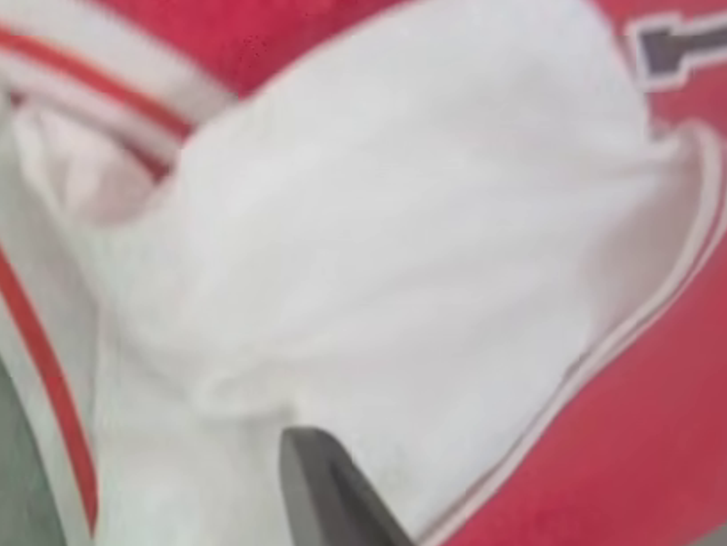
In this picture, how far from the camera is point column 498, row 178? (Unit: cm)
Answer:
18.4 centimetres
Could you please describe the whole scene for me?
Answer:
A piece of white fabric, apparently part of a garment, lies folded over red material. Red and white striped trim runs along the left side, and part of a dark shape with a white outline shows at the upper right. A dark grey gripper finger reaches in from the bottom edge.
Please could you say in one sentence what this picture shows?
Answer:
It shows a close-up of white and red cloth with striped trim, with a dark gripper finger at the bottom.
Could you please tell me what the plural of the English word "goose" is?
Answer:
The plural of "goose" is "geese".
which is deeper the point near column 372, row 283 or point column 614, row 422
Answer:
Point column 614, row 422
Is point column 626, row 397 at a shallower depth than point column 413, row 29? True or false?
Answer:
False
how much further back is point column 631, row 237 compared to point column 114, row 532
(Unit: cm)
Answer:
5.4 centimetres
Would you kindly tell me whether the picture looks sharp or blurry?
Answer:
The picture looks soft and rather blurry.
